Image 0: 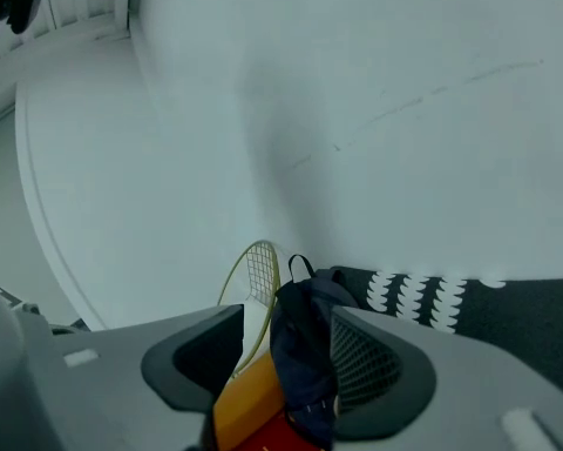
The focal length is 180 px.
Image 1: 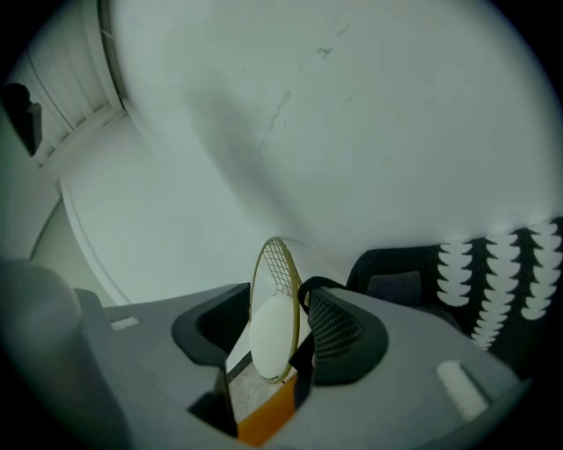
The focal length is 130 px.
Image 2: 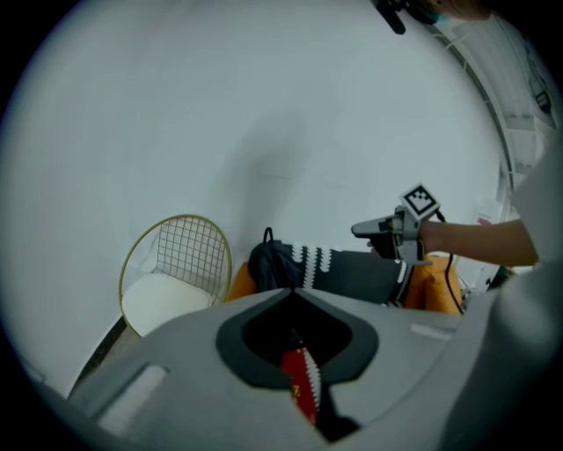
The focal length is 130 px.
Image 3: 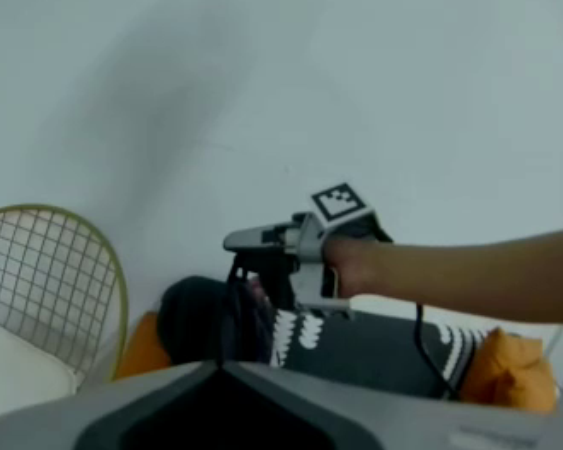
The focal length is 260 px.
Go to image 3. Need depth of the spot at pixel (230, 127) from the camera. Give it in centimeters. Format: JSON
{"answer_cm": 49.0}
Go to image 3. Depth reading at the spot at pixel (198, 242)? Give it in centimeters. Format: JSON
{"answer_cm": 51.6}
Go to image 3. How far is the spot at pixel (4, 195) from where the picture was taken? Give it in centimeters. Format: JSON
{"answer_cm": 33.0}
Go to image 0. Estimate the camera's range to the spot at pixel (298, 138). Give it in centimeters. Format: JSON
{"answer_cm": 38.7}
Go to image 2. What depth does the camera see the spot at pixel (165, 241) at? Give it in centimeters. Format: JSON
{"answer_cm": 51.6}
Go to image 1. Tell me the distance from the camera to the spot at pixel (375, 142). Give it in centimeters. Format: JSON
{"answer_cm": 12.2}
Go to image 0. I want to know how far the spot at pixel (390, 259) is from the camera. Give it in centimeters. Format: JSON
{"answer_cm": 34.2}
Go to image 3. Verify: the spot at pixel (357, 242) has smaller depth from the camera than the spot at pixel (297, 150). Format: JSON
{"answer": true}
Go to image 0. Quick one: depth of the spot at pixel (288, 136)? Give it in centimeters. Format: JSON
{"answer_cm": 40.4}
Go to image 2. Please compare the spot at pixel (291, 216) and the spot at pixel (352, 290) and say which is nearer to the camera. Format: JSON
{"answer": "spot at pixel (291, 216)"}
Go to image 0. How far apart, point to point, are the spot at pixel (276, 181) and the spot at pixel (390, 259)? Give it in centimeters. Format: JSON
{"answer_cm": 36.2}
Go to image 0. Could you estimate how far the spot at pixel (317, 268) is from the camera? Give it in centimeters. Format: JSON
{"answer_cm": 52.1}
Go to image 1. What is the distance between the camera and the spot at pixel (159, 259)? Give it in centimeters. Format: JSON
{"answer_cm": 64.0}
